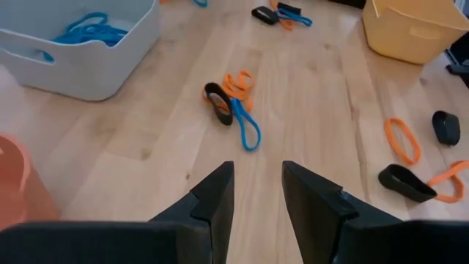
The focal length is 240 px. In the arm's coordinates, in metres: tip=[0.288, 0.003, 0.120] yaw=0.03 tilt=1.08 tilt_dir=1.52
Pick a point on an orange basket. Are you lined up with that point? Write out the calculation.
Orange basket: pixel (26, 202)
Going straight down, the gripper lands at: (225, 252)
Offset right in the image: about -0.133 m
Offset up in the image: about 0.007 m
Image right, in the arm's axes = (cos(yaw), sin(yaw)) = (cos(0.03), sin(0.03)) = (1.000, 0.030)
Image up, in the arm's axes = (-sin(yaw), cos(yaw)) = (-0.030, 1.000)
Move = offset right * image right + offset up * image up = -0.133 * (1.000, 0.030) + 0.007 * (-0.030, 1.000) = (-0.133, 0.003) m
Goal = tip + move = (0.288, 0.003) + (-0.133, 0.003) = (0.155, 0.006) m
Distance to move = sqrt((-0.133)^2 + 0.003^2) = 0.133 m
Lined up (within 0.02 m)? 0.133 >= 0.02, so no
